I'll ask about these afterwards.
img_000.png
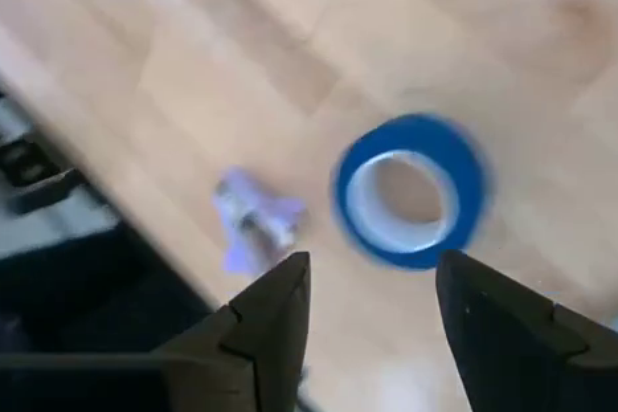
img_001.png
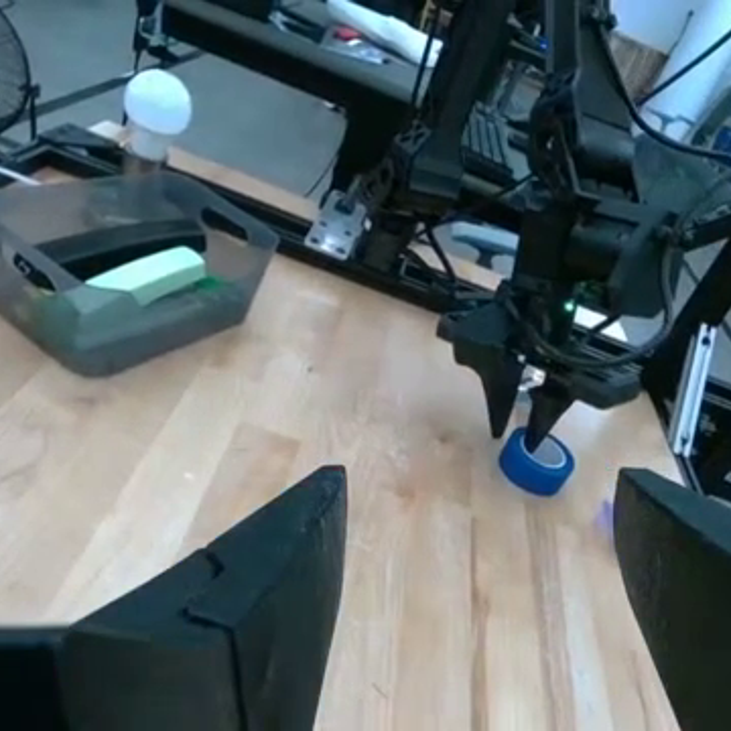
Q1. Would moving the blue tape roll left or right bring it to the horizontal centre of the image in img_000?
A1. left

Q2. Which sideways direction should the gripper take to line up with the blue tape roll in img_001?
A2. right

